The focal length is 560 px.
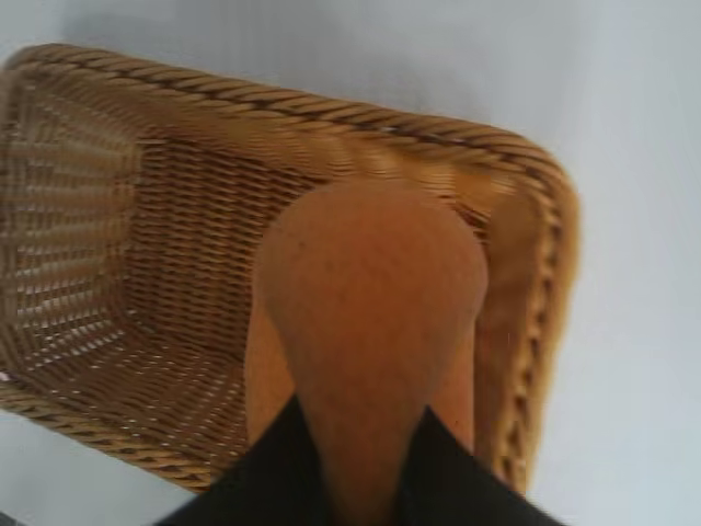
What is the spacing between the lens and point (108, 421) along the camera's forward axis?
284mm

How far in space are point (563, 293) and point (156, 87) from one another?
0.641 feet

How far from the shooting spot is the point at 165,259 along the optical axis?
1.136 feet

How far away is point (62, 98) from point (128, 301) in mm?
129

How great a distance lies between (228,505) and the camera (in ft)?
0.218

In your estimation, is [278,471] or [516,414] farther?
[516,414]

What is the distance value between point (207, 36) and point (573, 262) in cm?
24.0

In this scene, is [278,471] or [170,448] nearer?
[278,471]

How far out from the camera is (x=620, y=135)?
0.279 metres

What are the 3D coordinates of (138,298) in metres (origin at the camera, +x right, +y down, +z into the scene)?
(-0.144, 0.032, 0.353)

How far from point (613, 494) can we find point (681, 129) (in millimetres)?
187

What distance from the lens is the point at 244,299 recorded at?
0.336m

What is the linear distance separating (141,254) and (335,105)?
0.184 meters

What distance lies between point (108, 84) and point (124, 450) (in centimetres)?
17.5

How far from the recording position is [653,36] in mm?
274

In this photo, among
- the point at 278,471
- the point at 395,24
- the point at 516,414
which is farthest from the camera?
the point at 395,24

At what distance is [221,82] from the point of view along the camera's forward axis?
0.245 meters

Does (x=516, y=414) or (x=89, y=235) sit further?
(x=89, y=235)

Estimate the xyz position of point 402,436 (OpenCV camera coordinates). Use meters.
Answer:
(0.005, 0.029, 0.086)

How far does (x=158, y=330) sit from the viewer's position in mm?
350

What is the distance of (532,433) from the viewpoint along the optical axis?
0.218 m

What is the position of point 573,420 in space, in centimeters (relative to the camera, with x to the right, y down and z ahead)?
(10.7, 8.9, 29.6)

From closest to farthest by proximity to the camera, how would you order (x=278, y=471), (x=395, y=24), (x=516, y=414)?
(x=278, y=471) < (x=516, y=414) < (x=395, y=24)
